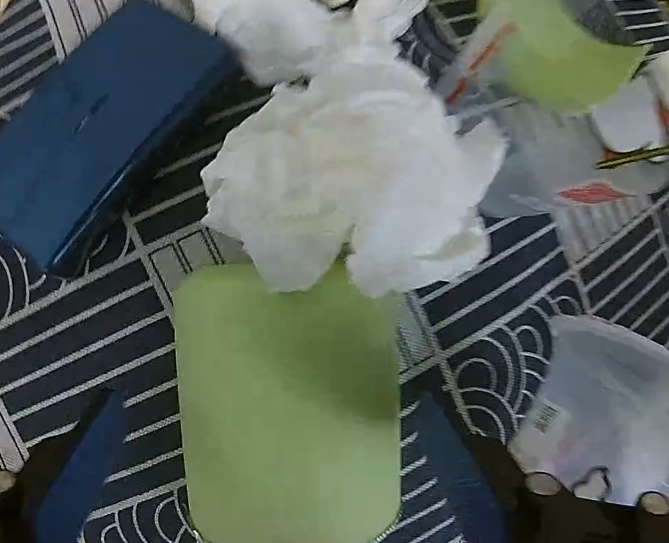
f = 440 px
If I drew a straight line from the spot at x=266, y=81 to the spot at x=120, y=500, how long would it be (m)? Digits only.
=> 0.158
How far away does the spot at x=126, y=204 sit from the point where this was shot (m)? Digits only.
=> 0.130
distance from camera to the spot at x=95, y=307 (m)? Digits only.
=> 0.129
If you measured from the camera, would the spot at x=486, y=418 or the spot at x=120, y=500 be closer?
=> spot at x=120, y=500
